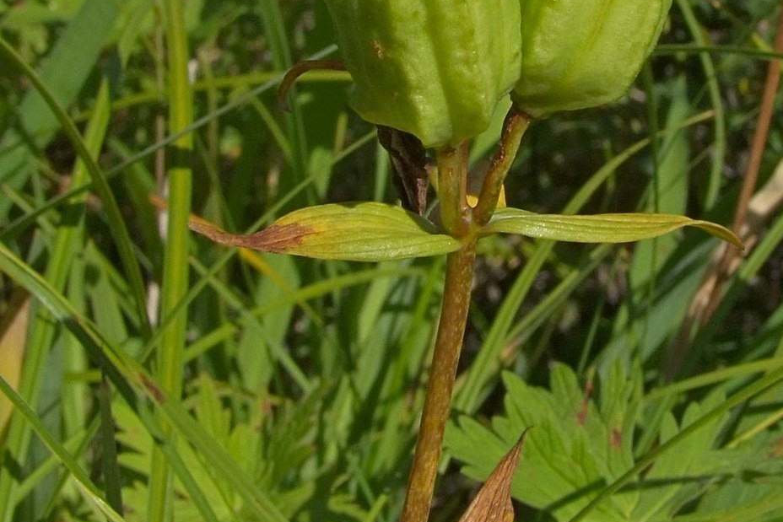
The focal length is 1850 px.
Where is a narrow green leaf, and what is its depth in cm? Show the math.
Pixel: (342, 234)
Endpoints: (192, 229), (460, 244)
Apparent size = √((460 − 192)² + (244 − 229)²) = 268 px
Actual size ≈ 3.9 cm
Depth = focal length × actual size ÷ apparent size = 1850 × 3.9 ÷ 268 = 26.9 cm
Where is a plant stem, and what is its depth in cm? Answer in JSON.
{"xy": [421, 481], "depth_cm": 27.6}
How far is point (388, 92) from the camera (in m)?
0.262
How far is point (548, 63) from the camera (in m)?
0.267
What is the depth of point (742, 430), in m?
0.444
